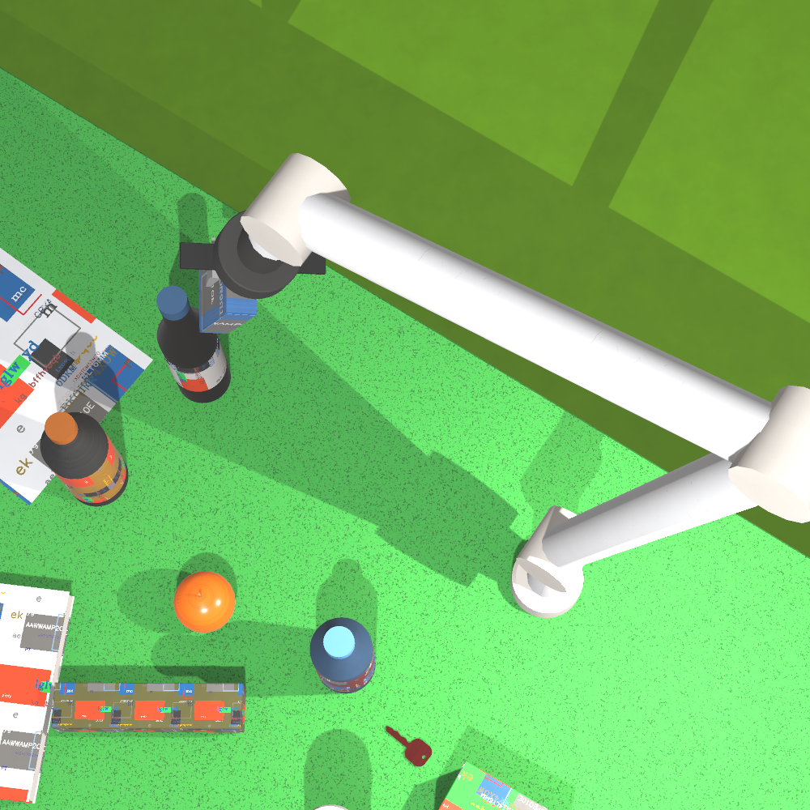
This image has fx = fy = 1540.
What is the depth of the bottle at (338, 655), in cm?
154.0
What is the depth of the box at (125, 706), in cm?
157.2
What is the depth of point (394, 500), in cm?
167.0
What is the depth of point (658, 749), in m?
1.58
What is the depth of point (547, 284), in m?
2.77
